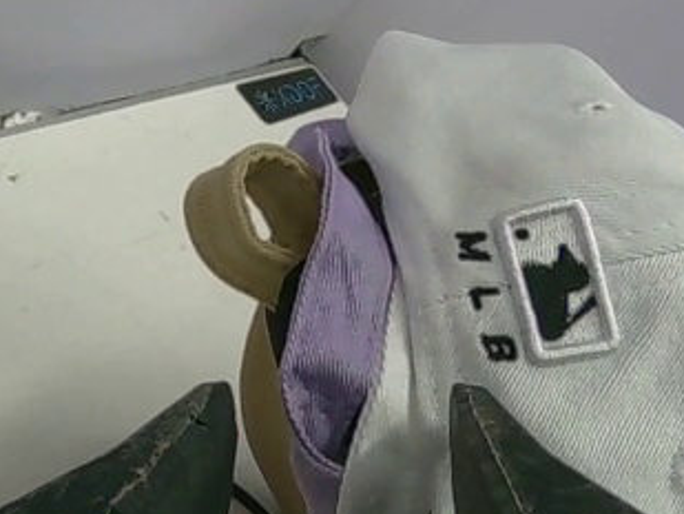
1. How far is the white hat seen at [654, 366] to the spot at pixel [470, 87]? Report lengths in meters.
0.071 metres.
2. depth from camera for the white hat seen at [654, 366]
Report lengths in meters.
0.151 metres.
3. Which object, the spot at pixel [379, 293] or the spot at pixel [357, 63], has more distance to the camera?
The spot at pixel [357, 63].
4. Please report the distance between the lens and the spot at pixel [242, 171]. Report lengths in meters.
0.165 metres.
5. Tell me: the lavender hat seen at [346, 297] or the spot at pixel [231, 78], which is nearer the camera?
The lavender hat seen at [346, 297].
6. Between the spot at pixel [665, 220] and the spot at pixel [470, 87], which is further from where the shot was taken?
The spot at pixel [470, 87].
